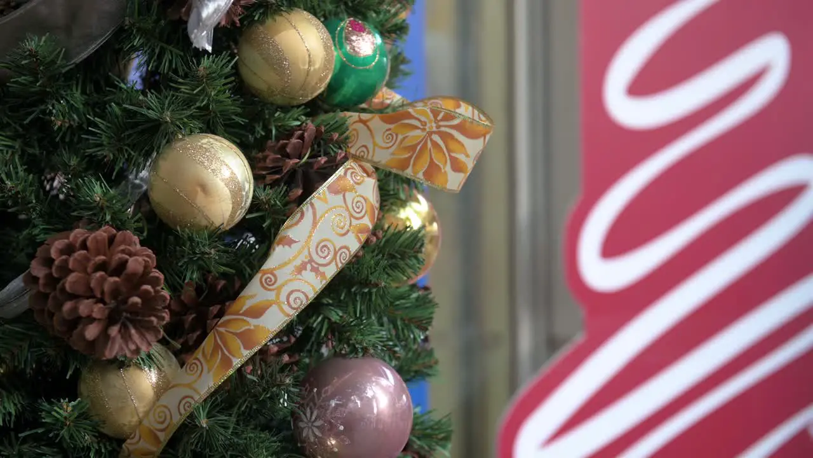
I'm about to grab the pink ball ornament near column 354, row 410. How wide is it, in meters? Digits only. 0.083
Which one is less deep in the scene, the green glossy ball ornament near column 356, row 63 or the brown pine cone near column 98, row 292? brown pine cone
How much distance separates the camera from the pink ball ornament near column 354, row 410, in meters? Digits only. 0.799
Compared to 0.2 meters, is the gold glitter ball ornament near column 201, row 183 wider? no
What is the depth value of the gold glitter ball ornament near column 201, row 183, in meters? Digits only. 0.736
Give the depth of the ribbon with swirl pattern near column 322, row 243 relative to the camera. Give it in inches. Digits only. 30.8
